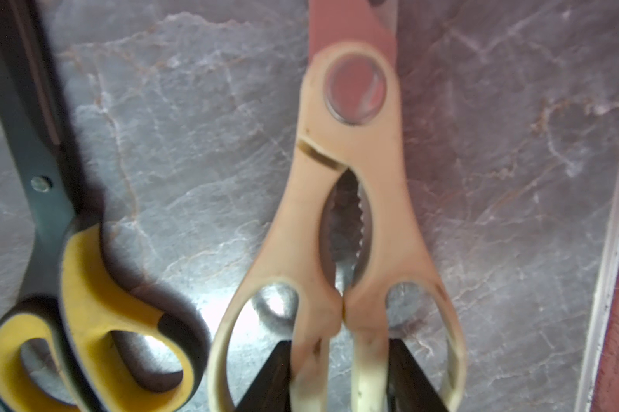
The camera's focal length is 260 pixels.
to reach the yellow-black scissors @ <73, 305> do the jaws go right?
no
